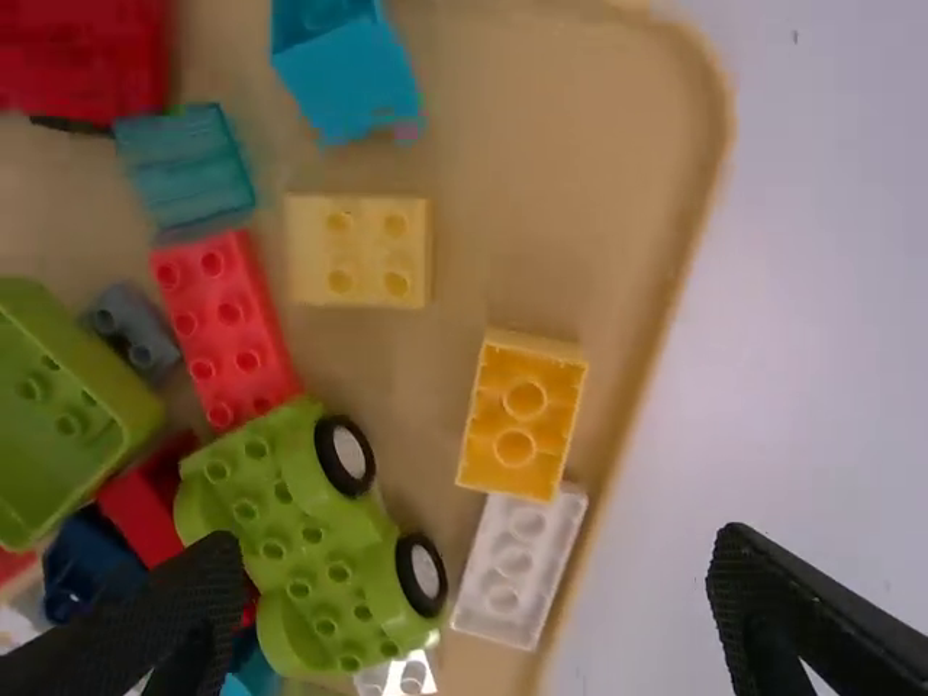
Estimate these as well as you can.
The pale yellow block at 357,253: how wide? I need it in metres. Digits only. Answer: 0.043
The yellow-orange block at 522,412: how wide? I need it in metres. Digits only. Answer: 0.032
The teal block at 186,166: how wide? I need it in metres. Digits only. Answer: 0.035
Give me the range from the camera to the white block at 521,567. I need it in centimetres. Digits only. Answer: 19.6
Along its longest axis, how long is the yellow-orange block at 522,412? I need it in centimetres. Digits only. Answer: 5.0
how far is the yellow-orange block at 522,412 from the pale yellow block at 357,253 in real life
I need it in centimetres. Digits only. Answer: 6.8
